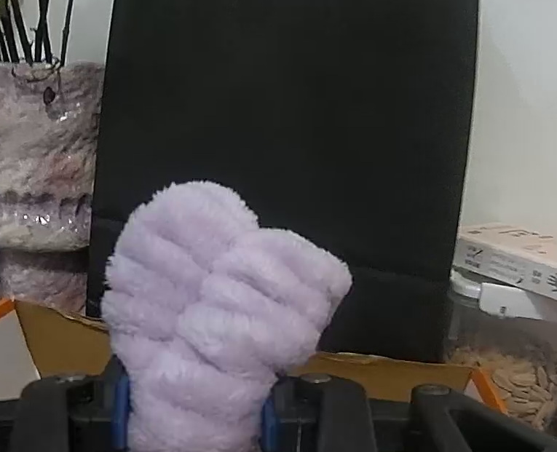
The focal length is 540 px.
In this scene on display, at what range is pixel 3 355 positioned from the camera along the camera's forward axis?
0.324m

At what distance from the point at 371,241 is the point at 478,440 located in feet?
0.839

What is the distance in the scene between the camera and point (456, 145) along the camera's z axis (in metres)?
0.303

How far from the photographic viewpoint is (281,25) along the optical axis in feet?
1.071

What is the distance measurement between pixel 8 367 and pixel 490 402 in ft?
1.020

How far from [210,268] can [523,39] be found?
0.384 m

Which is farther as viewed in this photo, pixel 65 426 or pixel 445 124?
pixel 445 124

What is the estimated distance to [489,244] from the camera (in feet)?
1.108

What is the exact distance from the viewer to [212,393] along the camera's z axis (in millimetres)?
102

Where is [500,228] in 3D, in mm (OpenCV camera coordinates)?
(173, 2, 396)

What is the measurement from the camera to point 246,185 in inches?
13.80

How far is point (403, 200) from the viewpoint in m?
0.322

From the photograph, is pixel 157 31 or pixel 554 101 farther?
pixel 554 101

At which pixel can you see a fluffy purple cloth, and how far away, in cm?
(217, 327), 10.6 cm

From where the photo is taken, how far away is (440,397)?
9.2 centimetres

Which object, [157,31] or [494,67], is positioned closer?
[157,31]

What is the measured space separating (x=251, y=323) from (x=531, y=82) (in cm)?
38.5

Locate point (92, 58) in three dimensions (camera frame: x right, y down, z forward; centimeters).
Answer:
(-17.3, -16.0, 47.4)
